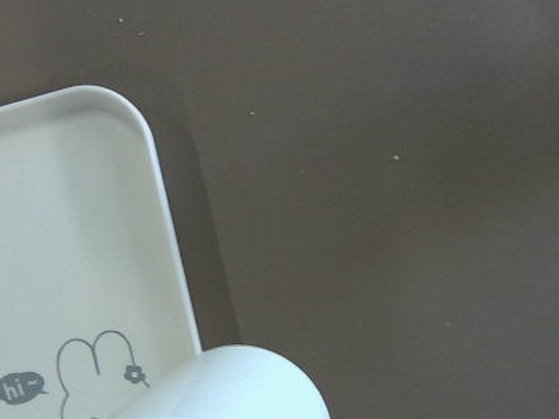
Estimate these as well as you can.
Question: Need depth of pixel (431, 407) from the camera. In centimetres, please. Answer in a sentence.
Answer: Pixel (431, 407) has a depth from the camera of 30.4 cm.

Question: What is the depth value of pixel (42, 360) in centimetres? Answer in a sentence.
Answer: From where the picture was taken, pixel (42, 360) is about 33.6 cm away.

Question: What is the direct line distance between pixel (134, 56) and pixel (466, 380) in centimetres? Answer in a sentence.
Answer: Measured point to point, pixel (134, 56) and pixel (466, 380) are 22.6 cm apart.

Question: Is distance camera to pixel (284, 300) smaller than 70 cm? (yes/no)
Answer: Yes

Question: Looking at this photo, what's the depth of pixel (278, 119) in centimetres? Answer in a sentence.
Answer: The camera is separated from pixel (278, 119) by 31.1 cm.

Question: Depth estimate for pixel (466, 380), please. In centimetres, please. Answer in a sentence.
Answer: The distance between the lens and pixel (466, 380) is 30.0 cm.

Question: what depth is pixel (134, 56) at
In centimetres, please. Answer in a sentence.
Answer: Relative to the camera, pixel (134, 56) sits at a depth of 32.2 cm.

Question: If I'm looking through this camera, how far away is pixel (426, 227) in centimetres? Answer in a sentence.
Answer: Pixel (426, 227) appears at a camera distance of 30.0 cm.

